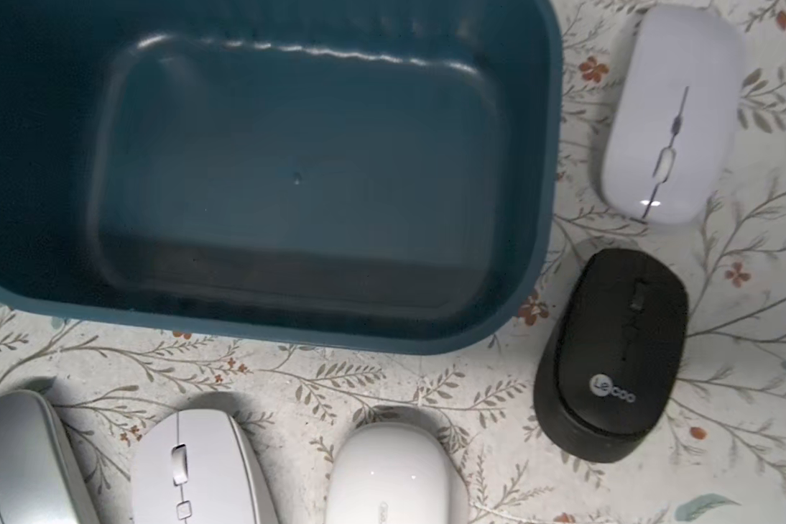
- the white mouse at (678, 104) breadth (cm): 5.7
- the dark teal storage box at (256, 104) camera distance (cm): 25.6
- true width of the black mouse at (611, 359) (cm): 5.9
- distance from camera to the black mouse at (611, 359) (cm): 22.2
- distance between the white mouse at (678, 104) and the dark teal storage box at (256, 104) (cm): 21.6
